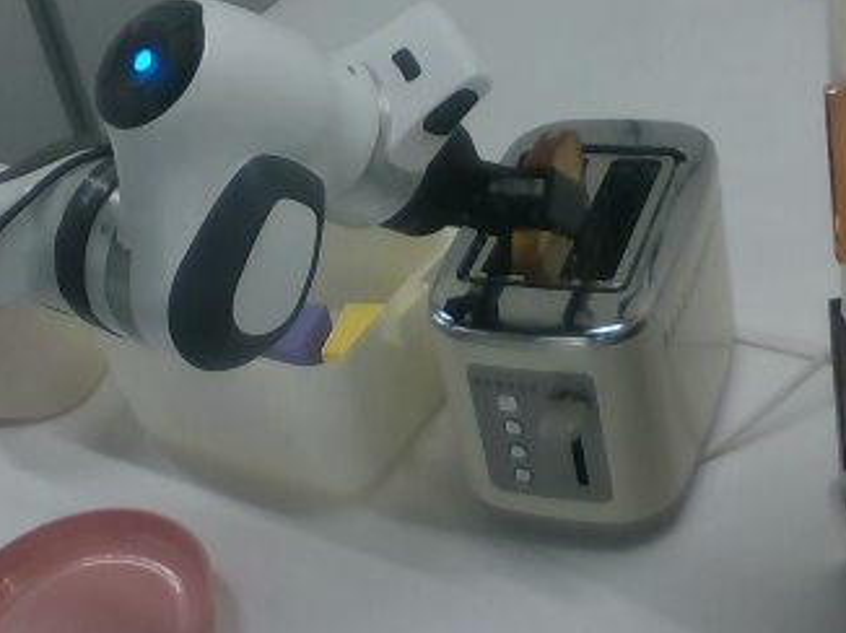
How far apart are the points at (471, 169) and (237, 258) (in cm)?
19.5
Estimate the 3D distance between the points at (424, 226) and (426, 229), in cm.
0.4
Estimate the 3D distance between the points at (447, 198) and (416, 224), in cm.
2.4
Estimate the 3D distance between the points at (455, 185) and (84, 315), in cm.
22.0
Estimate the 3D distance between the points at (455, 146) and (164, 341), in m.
0.215
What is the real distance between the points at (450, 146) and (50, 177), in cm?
22.2
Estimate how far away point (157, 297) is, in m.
0.758
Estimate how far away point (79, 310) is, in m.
0.818
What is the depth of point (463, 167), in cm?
88.7
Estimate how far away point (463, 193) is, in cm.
89.2
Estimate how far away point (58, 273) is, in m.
0.811
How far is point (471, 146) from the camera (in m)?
0.900
